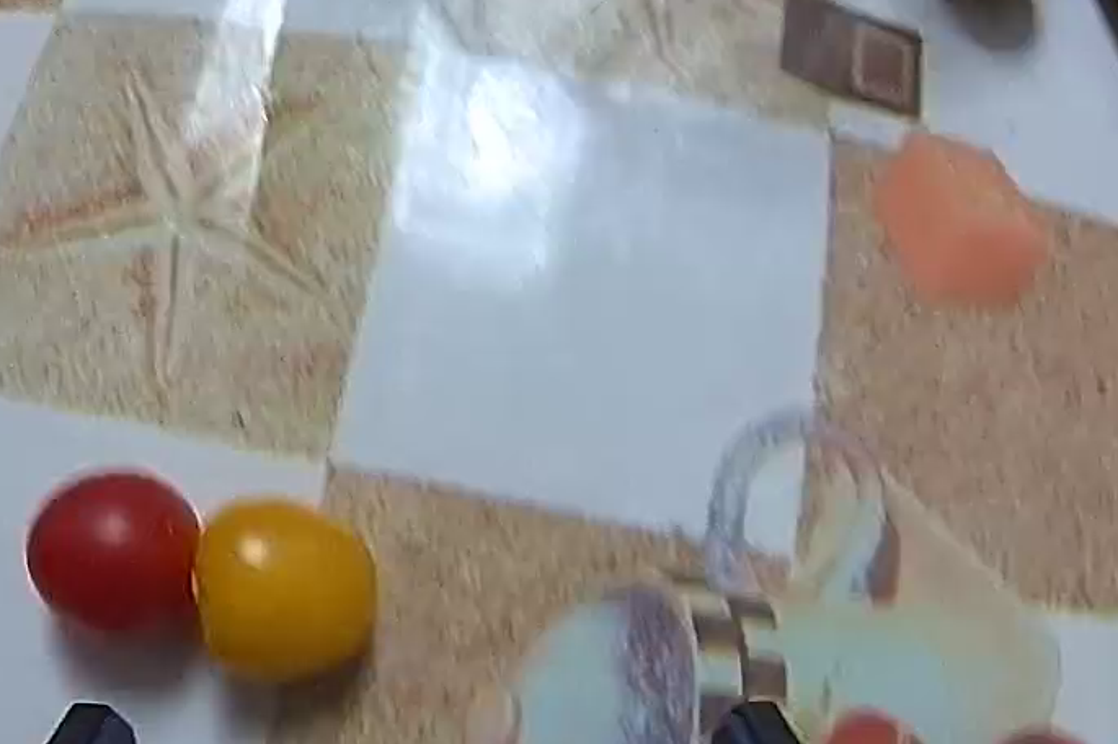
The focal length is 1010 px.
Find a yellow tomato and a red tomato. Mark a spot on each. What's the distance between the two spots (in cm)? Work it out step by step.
Yellow tomato: at (284, 584), depth ~ 11.1 cm
Red tomato: at (113, 547), depth ~ 11.2 cm
Offset in the image plane ~ 2.1 cm
Depth offset = 11.2 - 11.1 = 0.1 cm
Straight-line distance = sqrt(offset in the image plane**2 + depth offset**2) = sqrt(2.1**2 + 0.1**2) = 2.1 cm
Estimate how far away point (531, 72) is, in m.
0.141
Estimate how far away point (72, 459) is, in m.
0.132
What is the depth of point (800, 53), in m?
0.141
